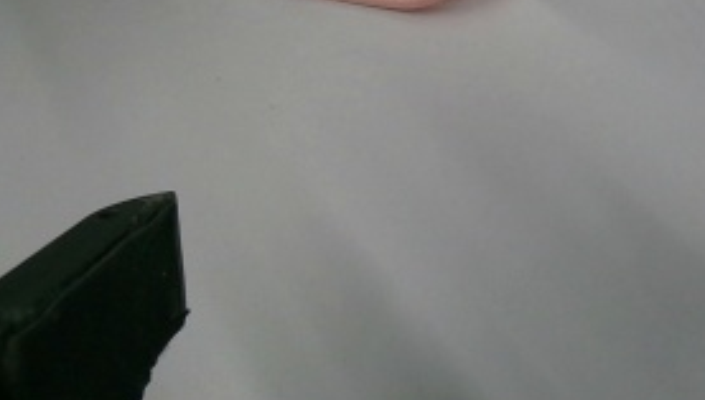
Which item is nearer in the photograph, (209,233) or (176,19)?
(209,233)

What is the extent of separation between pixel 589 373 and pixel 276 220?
0.102 metres

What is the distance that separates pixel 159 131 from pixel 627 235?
6.52 inches

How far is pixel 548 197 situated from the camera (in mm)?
167

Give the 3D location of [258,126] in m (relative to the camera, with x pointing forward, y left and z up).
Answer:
(0.204, 0.034, 0.027)

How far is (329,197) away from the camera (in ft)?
0.597

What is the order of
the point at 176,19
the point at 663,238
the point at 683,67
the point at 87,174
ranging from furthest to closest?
the point at 176,19, the point at 87,174, the point at 683,67, the point at 663,238

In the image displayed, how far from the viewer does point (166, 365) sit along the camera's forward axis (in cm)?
16.3

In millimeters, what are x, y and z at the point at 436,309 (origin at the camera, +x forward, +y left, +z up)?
(156, -24, -30)

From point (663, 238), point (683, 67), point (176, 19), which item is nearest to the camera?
point (663, 238)

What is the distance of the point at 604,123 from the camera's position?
177 mm

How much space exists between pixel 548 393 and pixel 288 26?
0.556 feet

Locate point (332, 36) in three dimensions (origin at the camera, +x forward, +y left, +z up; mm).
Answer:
(222, 8, 66)

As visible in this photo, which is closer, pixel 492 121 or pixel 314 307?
pixel 314 307

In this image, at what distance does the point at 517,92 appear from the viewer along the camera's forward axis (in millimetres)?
190

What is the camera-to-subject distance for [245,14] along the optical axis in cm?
23.9

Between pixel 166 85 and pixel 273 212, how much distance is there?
81 mm

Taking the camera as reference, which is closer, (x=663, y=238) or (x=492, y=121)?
(x=663, y=238)

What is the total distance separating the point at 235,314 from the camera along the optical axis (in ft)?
0.548

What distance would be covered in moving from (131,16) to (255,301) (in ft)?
0.518

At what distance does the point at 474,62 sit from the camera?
0.201 m

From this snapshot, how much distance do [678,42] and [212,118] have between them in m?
0.174

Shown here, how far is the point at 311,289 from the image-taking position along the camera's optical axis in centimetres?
16.6
